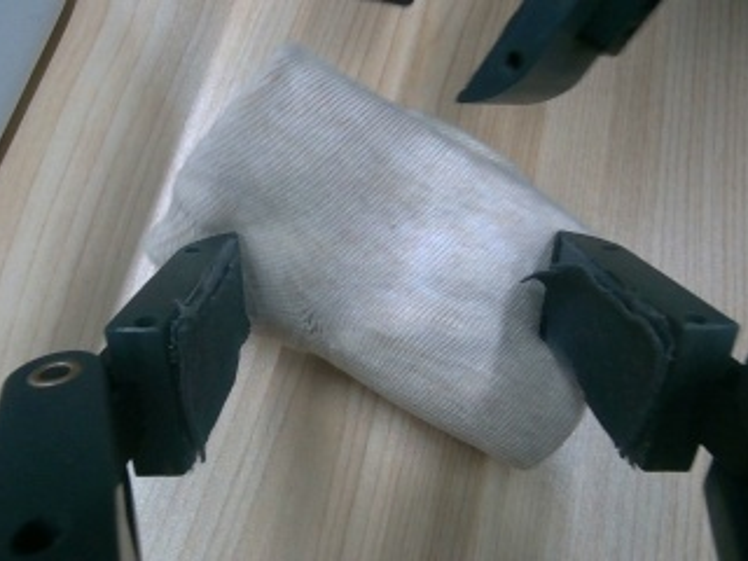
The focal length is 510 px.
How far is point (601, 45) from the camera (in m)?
0.096
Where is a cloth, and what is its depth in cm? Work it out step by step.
Location: (396, 227)
Edge pixels: (200, 144), (537, 327)
Size in pixels = √((537 - 200)² + (327 - 144)²) = 383 px
Actual size ≈ 6.9 cm
Distance = focal length × actual size / size in pixels = 510 × 6.9 / 383 = 9.2 cm
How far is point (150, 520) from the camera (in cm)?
10.9
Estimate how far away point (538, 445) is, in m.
0.101
